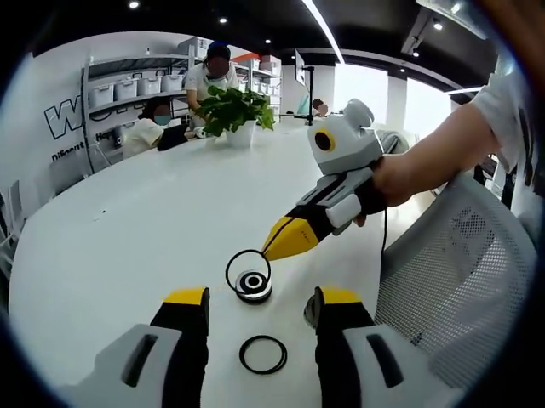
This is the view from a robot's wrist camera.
please estimate depth for the wheel at (253, 286)
[millimeters]
Answer:
186mm
Measure pixel (352, 142) to the wheel at (253, 286), straight line. [millimeters]
Answer:
187mm
Which one's nearer, pixel (241, 281) or pixel (352, 142)?
Answer:
Pixel (352, 142)
How much is the distance from pixel (183, 99) to pixel (350, 138) (millimeters)?
Answer:
3072mm
